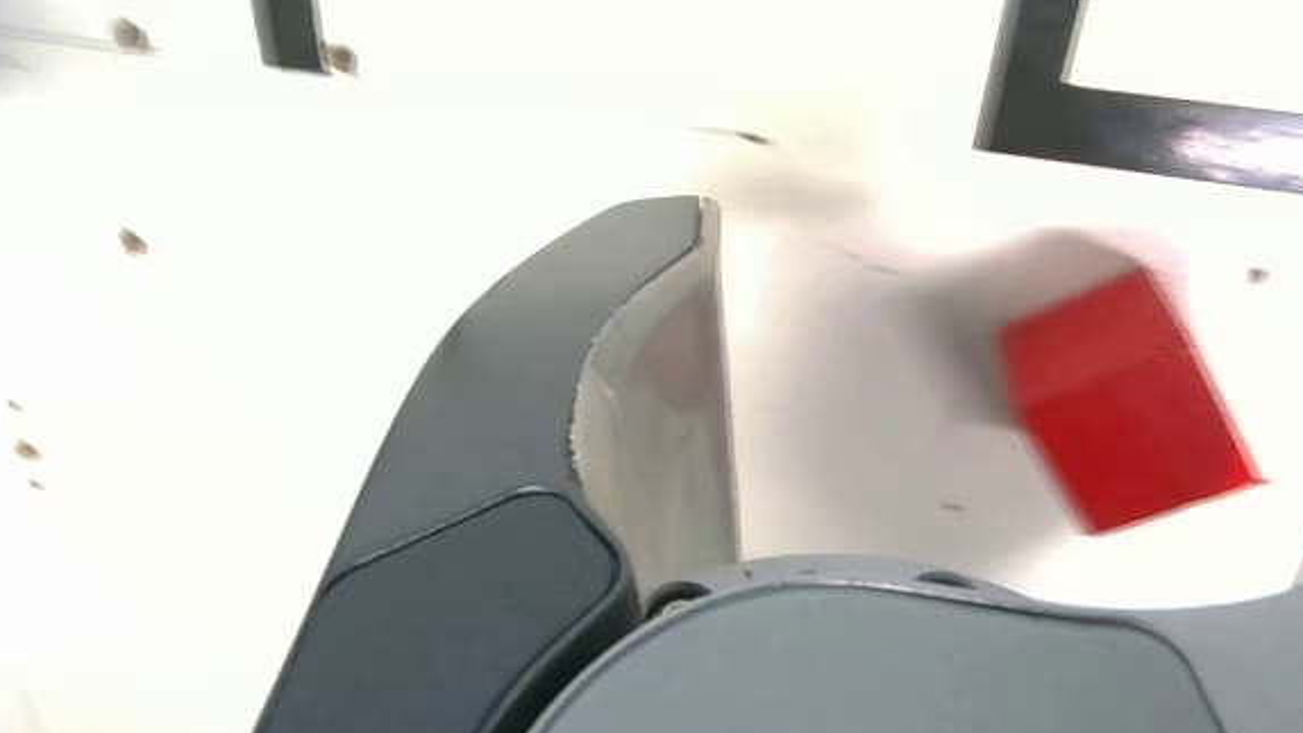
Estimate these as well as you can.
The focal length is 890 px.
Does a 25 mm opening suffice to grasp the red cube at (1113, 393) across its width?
Nope.
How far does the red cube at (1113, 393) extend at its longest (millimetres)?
54
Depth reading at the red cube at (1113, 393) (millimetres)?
189
